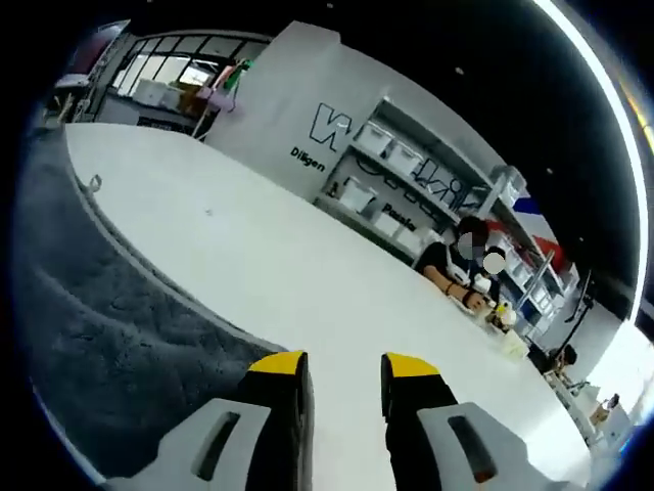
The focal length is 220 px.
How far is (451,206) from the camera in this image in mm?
2499

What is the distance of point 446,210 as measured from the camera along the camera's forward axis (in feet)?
6.545

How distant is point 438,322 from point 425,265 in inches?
30.75

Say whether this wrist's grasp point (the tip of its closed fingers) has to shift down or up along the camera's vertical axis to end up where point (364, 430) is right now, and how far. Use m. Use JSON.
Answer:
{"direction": "down", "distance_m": 0.084}

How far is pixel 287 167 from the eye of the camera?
2383 millimetres

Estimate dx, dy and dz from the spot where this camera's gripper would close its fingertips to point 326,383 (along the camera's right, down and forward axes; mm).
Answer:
(-22, 53, 34)

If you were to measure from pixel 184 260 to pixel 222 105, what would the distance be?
2391 millimetres

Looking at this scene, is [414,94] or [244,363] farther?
[414,94]

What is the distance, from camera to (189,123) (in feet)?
5.637

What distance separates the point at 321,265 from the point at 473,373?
0.369 meters

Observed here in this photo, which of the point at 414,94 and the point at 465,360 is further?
the point at 414,94

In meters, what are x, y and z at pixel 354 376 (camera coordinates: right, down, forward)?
(0.014, 0.116, 0.184)

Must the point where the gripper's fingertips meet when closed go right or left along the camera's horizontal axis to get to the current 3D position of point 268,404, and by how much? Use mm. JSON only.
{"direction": "left", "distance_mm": 37}

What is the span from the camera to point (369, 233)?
2.522m

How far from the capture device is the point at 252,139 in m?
2.216

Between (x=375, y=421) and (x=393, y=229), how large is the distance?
6.733ft

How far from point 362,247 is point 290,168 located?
2.071m

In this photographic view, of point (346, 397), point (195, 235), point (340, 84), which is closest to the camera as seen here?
point (346, 397)

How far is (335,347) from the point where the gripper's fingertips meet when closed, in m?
0.094

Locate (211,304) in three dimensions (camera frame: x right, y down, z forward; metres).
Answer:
(-0.110, 0.042, 0.160)

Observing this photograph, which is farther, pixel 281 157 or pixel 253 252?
pixel 281 157

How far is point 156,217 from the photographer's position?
19.7 centimetres

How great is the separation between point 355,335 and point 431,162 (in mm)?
2666

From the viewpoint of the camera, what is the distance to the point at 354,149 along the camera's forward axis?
228.3cm

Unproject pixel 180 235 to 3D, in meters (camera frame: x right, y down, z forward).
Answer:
(-0.186, -0.023, 0.204)

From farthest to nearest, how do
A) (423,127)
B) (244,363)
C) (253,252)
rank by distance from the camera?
(423,127), (253,252), (244,363)

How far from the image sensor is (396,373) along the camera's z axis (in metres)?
0.084
